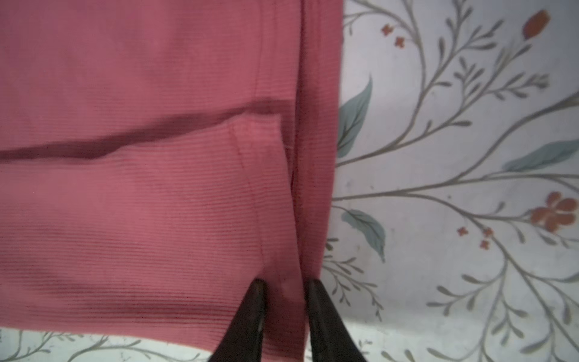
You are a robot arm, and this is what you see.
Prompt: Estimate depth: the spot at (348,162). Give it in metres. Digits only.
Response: 0.089

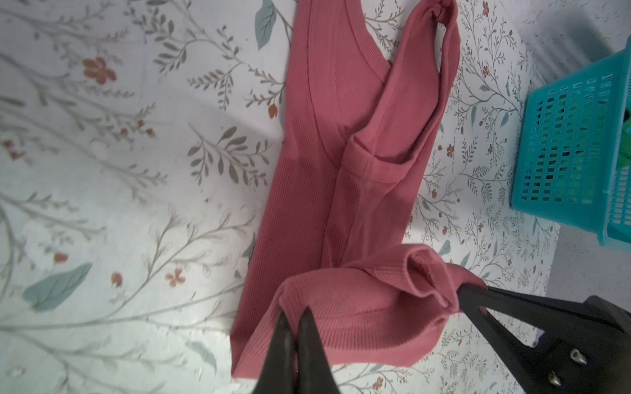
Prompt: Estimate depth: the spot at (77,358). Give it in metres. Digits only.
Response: 0.134

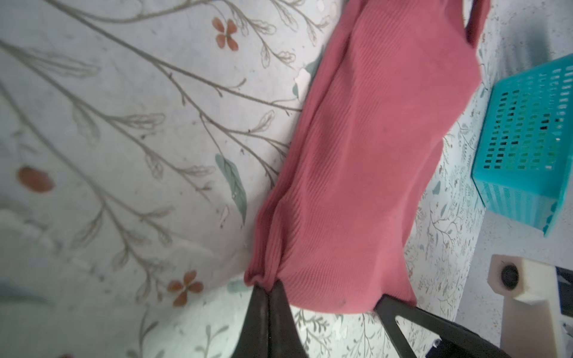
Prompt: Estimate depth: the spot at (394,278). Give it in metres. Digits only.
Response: 0.177

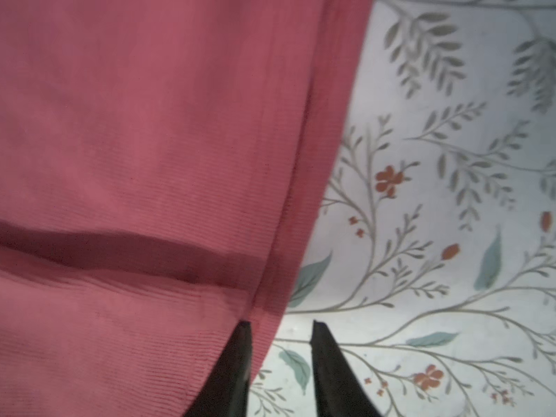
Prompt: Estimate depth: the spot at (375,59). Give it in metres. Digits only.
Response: 0.095

